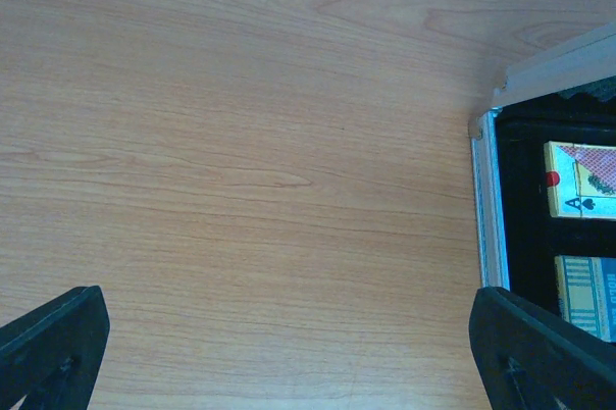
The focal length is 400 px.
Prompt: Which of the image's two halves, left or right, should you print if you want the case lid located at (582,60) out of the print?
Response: Left.

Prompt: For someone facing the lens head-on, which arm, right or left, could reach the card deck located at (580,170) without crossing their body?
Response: Left.

